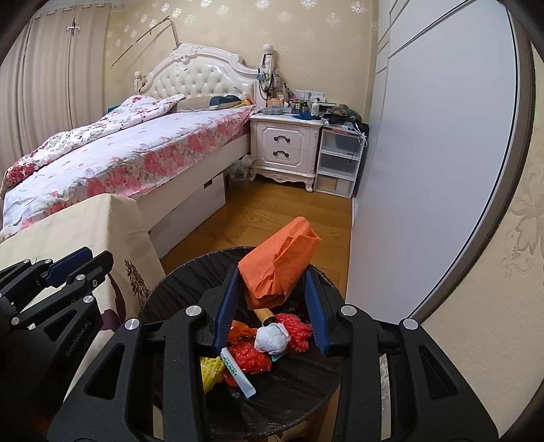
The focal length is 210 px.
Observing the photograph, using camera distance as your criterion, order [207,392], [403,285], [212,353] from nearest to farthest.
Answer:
[212,353] → [207,392] → [403,285]

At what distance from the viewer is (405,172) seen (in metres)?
0.46

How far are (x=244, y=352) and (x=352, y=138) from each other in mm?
1471

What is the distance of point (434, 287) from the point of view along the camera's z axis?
220 millimetres

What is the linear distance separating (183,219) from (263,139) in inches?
33.32

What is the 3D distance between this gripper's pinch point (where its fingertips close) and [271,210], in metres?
1.28

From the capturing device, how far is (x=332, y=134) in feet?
4.54

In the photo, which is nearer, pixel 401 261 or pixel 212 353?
pixel 212 353

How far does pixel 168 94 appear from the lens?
6.012 feet

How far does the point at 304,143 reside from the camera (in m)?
1.45

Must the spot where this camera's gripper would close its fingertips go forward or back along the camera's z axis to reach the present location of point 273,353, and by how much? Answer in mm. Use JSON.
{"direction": "forward", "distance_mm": 104}

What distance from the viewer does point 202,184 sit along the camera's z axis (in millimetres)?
1144

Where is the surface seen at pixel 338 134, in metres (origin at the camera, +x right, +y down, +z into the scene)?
(0.471, -0.605, 1.366)

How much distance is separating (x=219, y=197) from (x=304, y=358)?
1.24 meters

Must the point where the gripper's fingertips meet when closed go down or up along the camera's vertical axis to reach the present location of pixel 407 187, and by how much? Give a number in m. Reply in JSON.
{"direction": "up", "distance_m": 0.114}

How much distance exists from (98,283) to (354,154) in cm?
157.3

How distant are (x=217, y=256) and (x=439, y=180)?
1.299ft

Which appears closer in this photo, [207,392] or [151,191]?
[207,392]

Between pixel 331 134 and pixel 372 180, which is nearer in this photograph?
pixel 372 180

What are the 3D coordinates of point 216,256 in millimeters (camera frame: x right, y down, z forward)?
(-87, 58, 318)

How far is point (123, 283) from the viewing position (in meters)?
0.21

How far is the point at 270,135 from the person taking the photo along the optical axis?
147.2 centimetres

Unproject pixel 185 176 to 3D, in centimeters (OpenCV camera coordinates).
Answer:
(-43.3, -21.3, 96.9)

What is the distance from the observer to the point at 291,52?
4.615 feet

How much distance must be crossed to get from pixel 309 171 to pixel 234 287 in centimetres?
153.9

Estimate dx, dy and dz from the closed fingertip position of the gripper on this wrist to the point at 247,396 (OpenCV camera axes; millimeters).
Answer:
(-32, 179, 57)

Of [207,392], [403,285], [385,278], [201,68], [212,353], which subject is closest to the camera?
[212,353]
